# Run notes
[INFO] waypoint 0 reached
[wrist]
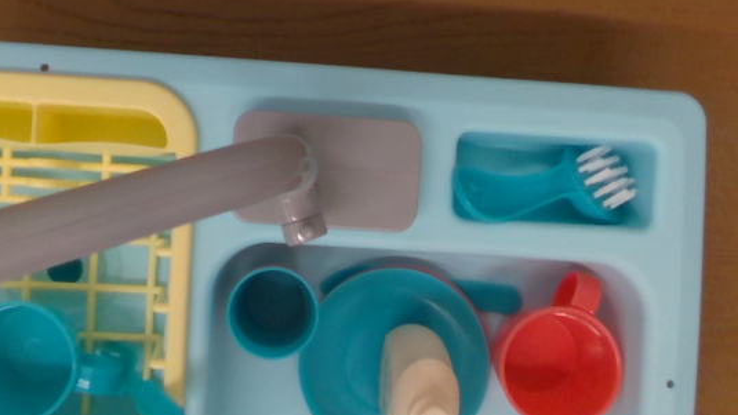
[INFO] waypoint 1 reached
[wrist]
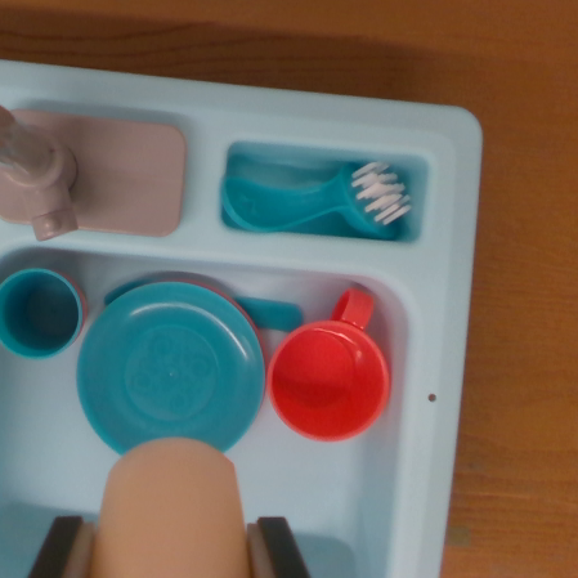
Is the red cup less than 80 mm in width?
yes
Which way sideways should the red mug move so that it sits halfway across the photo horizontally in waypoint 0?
left
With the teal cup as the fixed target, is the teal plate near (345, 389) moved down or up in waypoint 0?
up
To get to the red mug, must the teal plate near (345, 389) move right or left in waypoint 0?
right
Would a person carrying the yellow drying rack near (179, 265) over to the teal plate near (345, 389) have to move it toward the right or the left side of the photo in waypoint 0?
right
